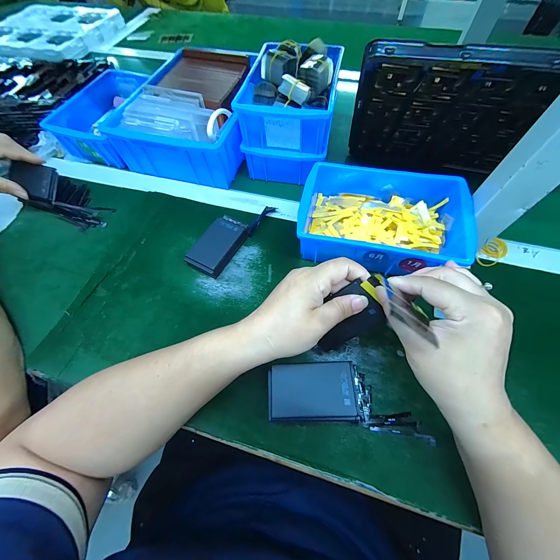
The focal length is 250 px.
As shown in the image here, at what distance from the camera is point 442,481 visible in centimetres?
23.1

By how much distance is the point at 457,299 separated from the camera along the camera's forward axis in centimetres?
16.7

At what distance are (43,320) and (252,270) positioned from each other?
0.891ft

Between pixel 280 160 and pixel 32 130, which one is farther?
pixel 32 130

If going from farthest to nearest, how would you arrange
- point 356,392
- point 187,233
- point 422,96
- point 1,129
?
point 1,129, point 187,233, point 422,96, point 356,392

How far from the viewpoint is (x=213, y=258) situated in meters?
0.325

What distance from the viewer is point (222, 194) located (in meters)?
0.417

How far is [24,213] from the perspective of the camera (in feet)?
1.345

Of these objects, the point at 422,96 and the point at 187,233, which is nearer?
the point at 422,96

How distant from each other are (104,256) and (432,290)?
41.4 centimetres

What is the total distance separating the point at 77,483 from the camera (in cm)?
19.4

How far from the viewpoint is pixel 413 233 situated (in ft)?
1.049

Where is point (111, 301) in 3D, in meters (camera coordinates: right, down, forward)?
(-0.223, 0.029, 0.327)

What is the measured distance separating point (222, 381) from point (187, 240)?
23.4 centimetres

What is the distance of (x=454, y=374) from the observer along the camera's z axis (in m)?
0.163

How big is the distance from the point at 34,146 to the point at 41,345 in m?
0.405

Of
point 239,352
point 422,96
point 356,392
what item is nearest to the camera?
point 239,352

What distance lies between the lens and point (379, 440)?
245mm

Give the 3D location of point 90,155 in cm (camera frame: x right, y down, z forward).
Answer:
(-34.9, -23.0, 45.5)

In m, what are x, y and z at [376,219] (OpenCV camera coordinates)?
(0.130, -0.081, 0.332)

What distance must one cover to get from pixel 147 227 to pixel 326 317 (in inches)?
12.83

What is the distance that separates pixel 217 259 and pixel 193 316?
7.9cm

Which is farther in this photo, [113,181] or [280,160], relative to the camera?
[113,181]
